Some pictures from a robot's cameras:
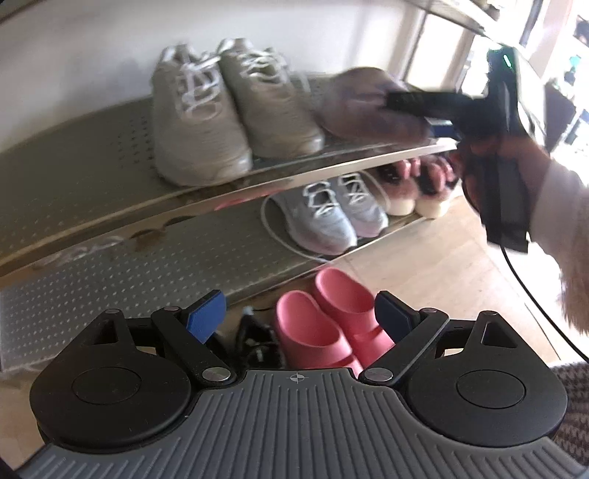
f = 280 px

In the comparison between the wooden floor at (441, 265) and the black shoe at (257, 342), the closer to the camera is the black shoe.
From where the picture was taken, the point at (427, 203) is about 65 cm away.
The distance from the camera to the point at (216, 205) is 26 cm.
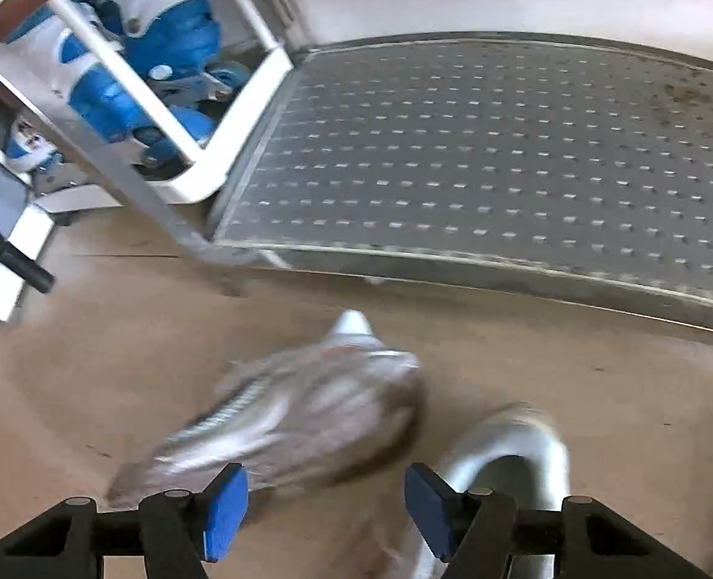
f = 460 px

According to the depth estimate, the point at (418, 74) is 41 cm from the camera.
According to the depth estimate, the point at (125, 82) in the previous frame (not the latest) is 35 cm from the camera.
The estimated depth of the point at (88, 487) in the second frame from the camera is 36 cm.
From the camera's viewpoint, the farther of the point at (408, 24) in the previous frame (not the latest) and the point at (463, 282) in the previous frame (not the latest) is the point at (463, 282) in the previous frame (not the latest).
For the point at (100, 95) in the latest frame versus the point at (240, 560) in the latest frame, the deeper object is the point at (100, 95) in the latest frame.
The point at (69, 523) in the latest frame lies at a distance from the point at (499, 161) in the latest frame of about 34 cm.
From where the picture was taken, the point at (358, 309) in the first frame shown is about 48 cm away.
